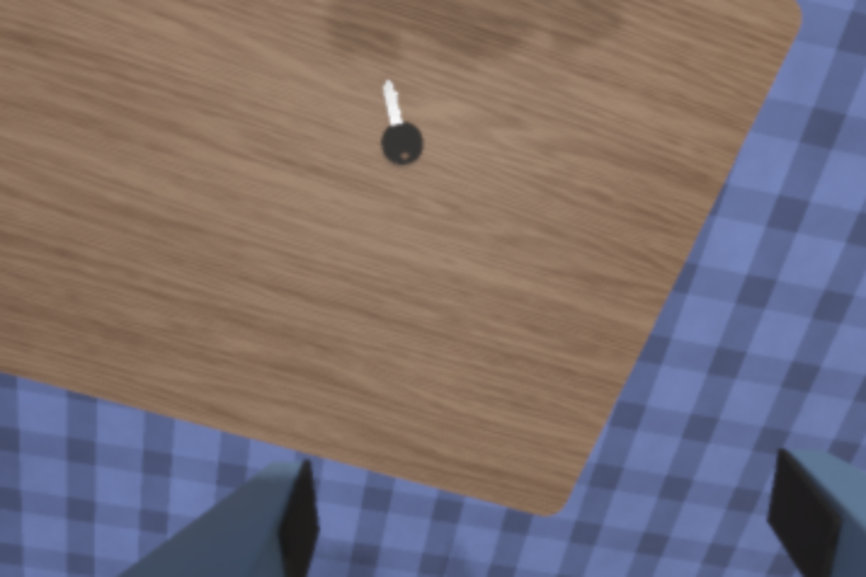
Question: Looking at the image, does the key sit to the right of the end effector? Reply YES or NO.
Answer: NO

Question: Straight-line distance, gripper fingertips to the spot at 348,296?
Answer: 10.7 inches

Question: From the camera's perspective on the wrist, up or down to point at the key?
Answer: up

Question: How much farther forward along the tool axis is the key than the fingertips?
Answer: 9.8 inches

